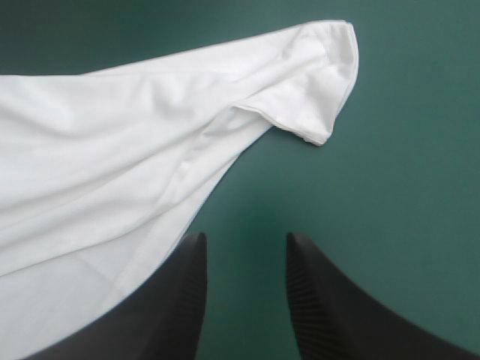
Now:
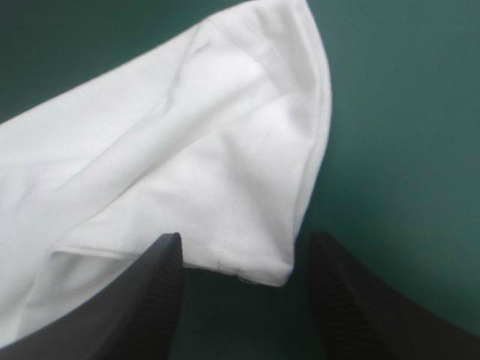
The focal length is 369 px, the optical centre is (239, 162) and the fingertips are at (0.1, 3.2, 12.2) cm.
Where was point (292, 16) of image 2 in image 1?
[346, 31]
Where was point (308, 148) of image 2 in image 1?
[347, 83]
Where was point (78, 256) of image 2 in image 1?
[239, 112]
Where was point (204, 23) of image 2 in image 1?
[305, 25]
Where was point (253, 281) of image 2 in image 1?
[311, 140]
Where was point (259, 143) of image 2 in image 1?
[326, 80]
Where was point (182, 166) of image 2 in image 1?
[287, 85]
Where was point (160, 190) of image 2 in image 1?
[277, 93]
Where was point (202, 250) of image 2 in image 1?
[292, 122]
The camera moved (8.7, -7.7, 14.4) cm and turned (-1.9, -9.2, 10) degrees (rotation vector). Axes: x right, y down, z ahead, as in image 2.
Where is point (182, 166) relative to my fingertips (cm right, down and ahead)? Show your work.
Match in image 1: (287, 85)
Lens distortion: small
Corrected for the turn = (287, 85) rotated by (1.9, 9.2, -10) degrees = (333, 57)
Parallax in x = 333 − 182 = 151 px
Pixels from centre = 333 − 239 = 94 px
Depth = (focal length × move right − pixels from centre × move ahead) / parallax = (369 × 8.7 − 94 × 14.4) / 151 = (3210.3 − 1353.6) / 151 = 1856.7 / 151 = 12.3 cm
Right of the camera = (x − centre x) × depth / focal length = (182 − 239) × 12.3 / 369 = -1.9 cm
Down from the camera = (y − centre y) × depth / focal length = (166 − 162) × 12.3 / 369 = 0.1 cm
Offset = (right, down, depth) − fingertips = (-1.9, 0.1, 12.3) − (0.1, 3.2, 12.2) = (-2.0, -3.1, 0.1) cm
Between the fingers? no
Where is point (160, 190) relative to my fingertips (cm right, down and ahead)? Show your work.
Match in image 1: (277, 93)
Lens distortion: small
Corrected for the turn = (277, 93) rotated by (1.9, 9.2, -10) degrees = (324, 67)
Parallax in x = 324 − 160 = 164 px
Pixels from centre = 324 − 239 = 85 px
Depth = (focal length × move right − pixels from centre × move ahead) / parallax = (369 × 8.7 − 85 × 14.4) / 164 = (3210.3 − 1224) / 164 = 1986.3 / 164 = 12.1 cm
Right of the camera = (x − centre x) × depth / focal length = (160 − 239) × 12.1 / 369 = -2.6 cm
Down from the camera = (y − centre y) × depth / focal length = (190 − 162) × 12.1 / 369 = 0.9 cm
Offset = (right, down, depth) − fingertips = (-2.6, 0.9, 12.1) − (0.1, 3.2, 12.2) = (-2.7, -2.3, -0.1) cm
Between the fingers? no
